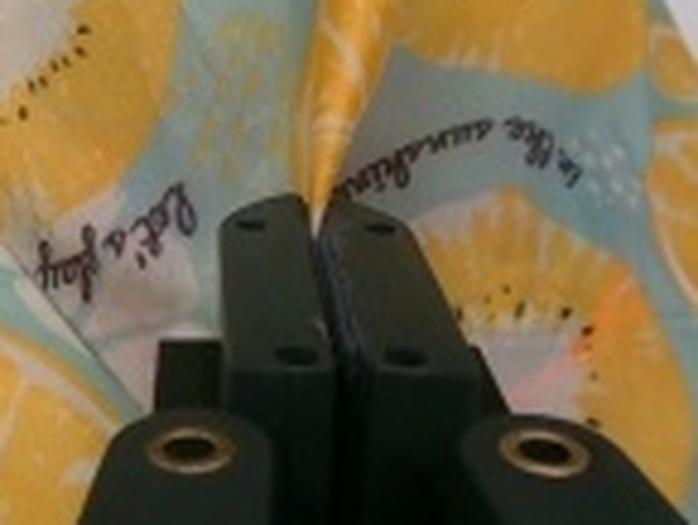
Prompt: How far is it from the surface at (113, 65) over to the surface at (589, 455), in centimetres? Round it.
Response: approx 9 centimetres

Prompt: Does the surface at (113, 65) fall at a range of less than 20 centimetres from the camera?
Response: Yes

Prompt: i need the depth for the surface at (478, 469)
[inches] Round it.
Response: Estimated at 3 inches.

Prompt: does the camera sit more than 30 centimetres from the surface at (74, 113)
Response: No

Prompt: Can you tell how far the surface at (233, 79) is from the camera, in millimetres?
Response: Its depth is about 130 millimetres.

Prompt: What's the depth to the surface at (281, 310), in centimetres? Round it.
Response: The camera is 9 centimetres from the surface at (281, 310).

